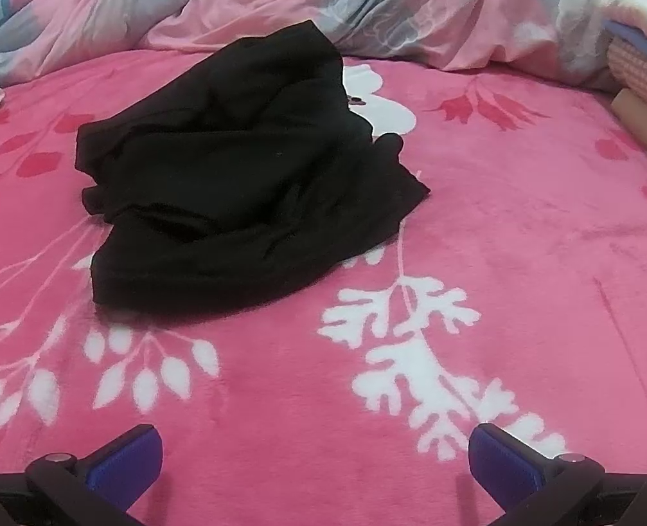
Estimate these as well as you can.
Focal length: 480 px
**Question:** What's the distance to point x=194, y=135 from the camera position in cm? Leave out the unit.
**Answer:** 25.2

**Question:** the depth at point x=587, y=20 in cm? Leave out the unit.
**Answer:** 49.1

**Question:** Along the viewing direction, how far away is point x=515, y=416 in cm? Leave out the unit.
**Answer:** 17.5

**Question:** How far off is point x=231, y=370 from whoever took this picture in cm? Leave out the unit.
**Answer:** 18.9

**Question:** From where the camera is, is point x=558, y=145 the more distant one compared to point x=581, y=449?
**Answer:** Yes

